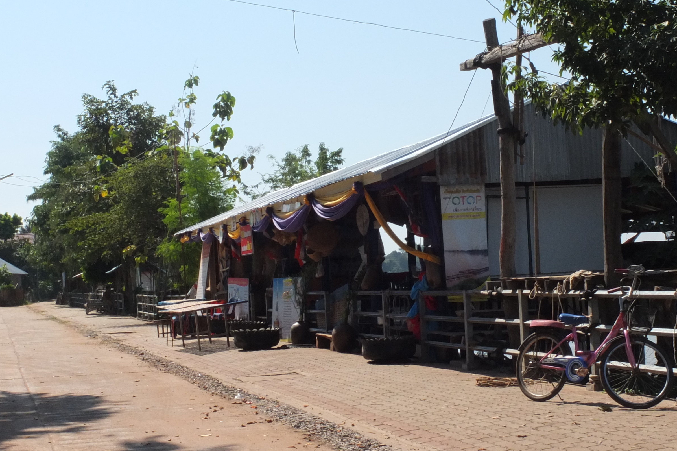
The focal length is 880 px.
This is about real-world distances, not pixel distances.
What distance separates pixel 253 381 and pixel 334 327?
13.3ft

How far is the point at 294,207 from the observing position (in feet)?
60.0

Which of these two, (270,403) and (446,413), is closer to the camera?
(446,413)

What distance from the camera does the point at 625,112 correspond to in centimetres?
909

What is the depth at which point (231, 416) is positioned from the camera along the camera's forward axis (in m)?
10.6

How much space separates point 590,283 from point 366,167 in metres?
9.74

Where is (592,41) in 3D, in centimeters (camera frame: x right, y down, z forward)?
(265, -192, 895)

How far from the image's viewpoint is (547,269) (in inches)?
665

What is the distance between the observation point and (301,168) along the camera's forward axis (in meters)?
74.2

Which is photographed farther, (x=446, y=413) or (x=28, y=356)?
(x=28, y=356)

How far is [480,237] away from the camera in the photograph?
15540 millimetres

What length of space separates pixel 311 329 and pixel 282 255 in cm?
320

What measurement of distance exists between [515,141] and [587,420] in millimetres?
6145

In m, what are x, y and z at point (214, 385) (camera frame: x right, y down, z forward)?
(-1.91, 2.48, 13.79)

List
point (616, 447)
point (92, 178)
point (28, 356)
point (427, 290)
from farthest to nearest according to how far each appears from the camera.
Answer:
point (92, 178)
point (28, 356)
point (427, 290)
point (616, 447)

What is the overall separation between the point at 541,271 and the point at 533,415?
775cm

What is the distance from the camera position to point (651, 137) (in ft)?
47.5

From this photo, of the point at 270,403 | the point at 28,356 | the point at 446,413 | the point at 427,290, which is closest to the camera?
the point at 446,413

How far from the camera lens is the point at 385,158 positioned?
20.3 m

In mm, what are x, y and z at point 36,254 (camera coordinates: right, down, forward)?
(-25361, 2350, 74840)

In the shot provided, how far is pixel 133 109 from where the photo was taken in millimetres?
61857

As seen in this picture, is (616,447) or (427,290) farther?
(427,290)

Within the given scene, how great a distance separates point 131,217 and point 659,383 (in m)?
31.2
